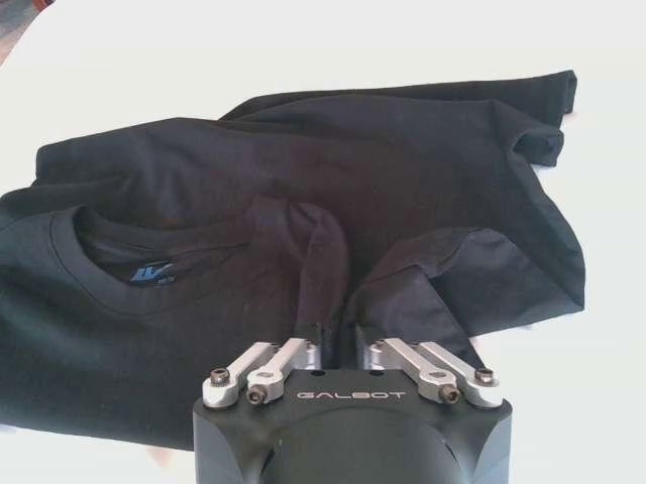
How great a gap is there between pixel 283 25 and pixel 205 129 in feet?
0.620

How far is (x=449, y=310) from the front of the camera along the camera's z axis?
0.789 feet

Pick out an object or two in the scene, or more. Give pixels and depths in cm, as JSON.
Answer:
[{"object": "black T-shirt", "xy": [306, 198], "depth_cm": 32.1}]

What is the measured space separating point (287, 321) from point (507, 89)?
248mm

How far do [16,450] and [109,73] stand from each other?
443 millimetres

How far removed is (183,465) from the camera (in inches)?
9.27

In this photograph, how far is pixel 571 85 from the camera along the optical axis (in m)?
0.289

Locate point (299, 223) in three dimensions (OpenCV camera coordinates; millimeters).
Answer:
(-15, -16, 310)

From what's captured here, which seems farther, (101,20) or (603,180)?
(101,20)

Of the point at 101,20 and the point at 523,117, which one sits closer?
the point at 523,117

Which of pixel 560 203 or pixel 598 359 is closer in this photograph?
pixel 598 359

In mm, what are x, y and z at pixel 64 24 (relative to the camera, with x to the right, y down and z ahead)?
(-450, -389, 694)

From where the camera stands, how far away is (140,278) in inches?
12.43

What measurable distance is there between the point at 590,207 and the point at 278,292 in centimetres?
21.5

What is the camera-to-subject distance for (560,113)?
11.14 inches

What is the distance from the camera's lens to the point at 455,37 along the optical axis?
0.376 metres

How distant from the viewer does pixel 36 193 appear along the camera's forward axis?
362 millimetres

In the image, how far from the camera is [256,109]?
0.399 meters
